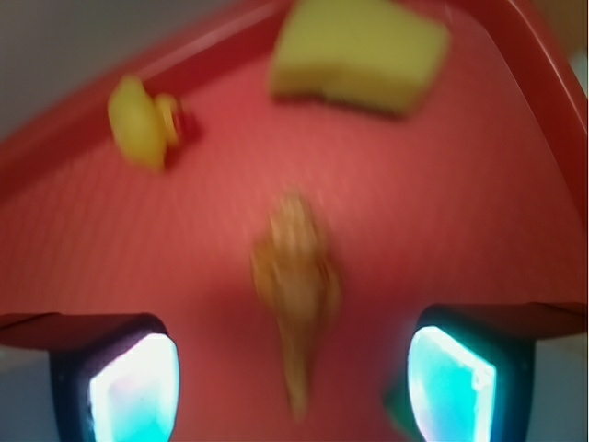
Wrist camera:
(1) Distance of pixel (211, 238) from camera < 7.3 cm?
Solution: nope
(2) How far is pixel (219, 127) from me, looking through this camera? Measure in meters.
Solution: about 0.135 m
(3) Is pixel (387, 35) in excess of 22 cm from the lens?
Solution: nope
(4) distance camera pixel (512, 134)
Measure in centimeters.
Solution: about 12.4 cm
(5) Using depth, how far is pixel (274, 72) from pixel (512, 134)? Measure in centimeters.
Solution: about 10.5 cm
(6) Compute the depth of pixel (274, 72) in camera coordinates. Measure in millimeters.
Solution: about 116 mm
